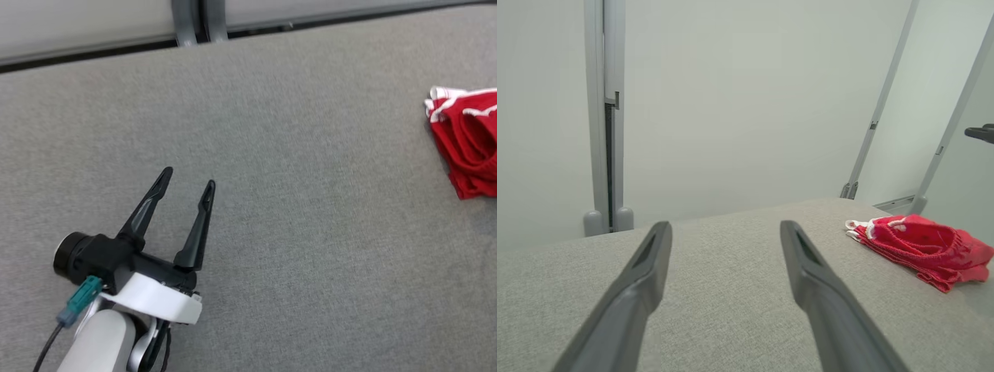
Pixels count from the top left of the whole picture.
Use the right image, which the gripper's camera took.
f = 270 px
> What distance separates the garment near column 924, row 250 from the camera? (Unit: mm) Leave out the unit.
355
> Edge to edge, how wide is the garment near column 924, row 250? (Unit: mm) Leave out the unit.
70
